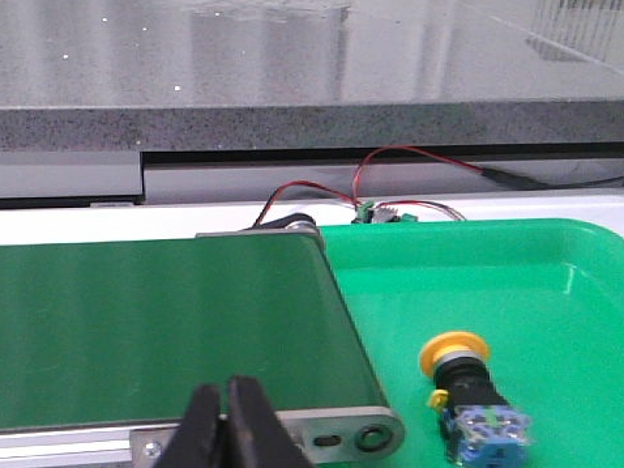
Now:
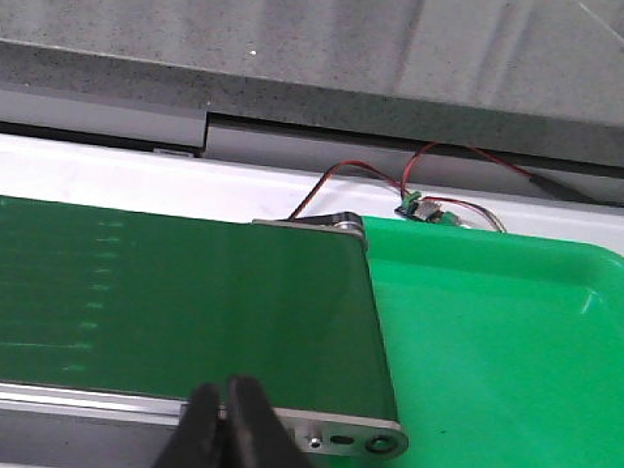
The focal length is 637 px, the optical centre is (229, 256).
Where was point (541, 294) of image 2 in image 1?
[520, 277]
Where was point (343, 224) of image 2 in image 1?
[294, 224]
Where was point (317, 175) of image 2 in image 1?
[264, 202]
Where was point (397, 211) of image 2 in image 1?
[353, 222]
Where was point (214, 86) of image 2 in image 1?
[141, 123]
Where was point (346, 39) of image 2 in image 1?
[271, 68]
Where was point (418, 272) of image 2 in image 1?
[386, 276]
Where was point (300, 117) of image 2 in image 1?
[236, 142]
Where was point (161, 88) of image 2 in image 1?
[85, 134]
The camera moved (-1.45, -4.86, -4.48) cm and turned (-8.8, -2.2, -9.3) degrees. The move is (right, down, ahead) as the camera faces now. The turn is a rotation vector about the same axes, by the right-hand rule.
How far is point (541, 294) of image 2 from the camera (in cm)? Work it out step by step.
In image 1: (520, 277)
Lens distortion: small
With the camera's turn undone = (520, 277) rotated by (8.8, 2.2, 9.3) degrees = (551, 229)
Disparity in y = 229 - 294 = -65 px
Pixels from centre = 229 - 256 = -27 px
Depth = (focal length * move down - pixels from centre * move ahead) / disparity = (637 * (-4.86) - (-27) * (-4.48)) / (-65) = (-3095.82 - 120.96) / (-65) = -3216.78 / (-65) = 49.5 cm
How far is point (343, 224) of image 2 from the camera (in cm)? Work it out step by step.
In image 1: (294, 224)
Lens distortion: small
With the camera's turn undone = (294, 224) rotated by (8.8, 2.2, 9.3) degrees = (333, 138)
Disparity in y = 138 - 224 = -86 px
Pixels from centre = 138 - 256 = -118 px
Depth = (focal length * move down - pixels from centre * move ahead) / disparity = (637 * (-4.86) - (-118) * (-4.48)) / (-86) = (-3095.82 - 528.64) / (-86) = -3624.46 / (-86) = 42.1 cm
